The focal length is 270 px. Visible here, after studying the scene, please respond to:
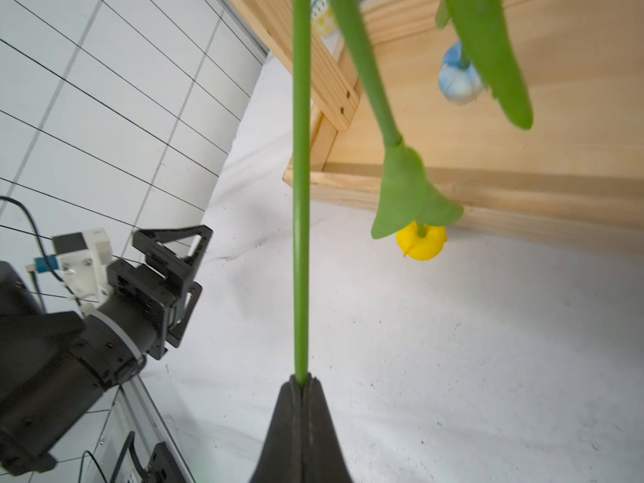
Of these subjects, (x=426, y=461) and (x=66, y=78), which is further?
(x=66, y=78)

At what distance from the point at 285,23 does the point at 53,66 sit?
397 millimetres

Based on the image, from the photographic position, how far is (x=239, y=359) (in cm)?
36.1

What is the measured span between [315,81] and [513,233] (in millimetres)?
240

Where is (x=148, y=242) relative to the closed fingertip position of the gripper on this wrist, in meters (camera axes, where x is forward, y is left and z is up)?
(0.114, 0.135, 0.050)

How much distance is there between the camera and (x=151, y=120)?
0.488 metres

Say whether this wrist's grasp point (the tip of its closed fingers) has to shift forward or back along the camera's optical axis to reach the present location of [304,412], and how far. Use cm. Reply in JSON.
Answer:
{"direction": "back", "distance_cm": 1.9}

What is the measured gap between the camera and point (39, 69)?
14.48 inches

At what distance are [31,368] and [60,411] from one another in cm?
3.3

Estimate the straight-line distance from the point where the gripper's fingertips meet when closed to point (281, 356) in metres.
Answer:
0.247

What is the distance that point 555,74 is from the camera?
24.7 centimetres

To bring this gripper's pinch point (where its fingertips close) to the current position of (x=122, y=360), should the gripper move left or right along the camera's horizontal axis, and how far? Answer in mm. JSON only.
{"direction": "left", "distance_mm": 143}

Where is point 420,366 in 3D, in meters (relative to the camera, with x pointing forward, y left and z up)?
(0.239, -0.082, -0.100)

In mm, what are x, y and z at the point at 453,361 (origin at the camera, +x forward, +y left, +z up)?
(228, -105, -90)

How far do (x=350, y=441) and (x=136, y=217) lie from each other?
50.6 centimetres

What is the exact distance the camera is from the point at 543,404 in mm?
193

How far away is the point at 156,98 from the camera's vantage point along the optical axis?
1.598ft

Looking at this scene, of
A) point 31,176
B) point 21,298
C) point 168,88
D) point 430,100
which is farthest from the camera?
point 168,88

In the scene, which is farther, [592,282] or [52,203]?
[52,203]

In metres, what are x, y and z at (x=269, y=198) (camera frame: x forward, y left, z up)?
(0.432, 0.087, 0.065)

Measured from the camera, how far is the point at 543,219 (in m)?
0.189

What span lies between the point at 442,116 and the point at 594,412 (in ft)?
0.824

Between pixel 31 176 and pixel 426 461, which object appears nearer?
pixel 426 461

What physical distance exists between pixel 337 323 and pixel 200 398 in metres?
0.248

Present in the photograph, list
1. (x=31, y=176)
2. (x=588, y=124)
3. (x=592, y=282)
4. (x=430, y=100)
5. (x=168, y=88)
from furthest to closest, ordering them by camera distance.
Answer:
1. (x=168, y=88)
2. (x=31, y=176)
3. (x=430, y=100)
4. (x=588, y=124)
5. (x=592, y=282)

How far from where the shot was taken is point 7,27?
13.33 inches

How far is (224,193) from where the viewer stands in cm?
52.3
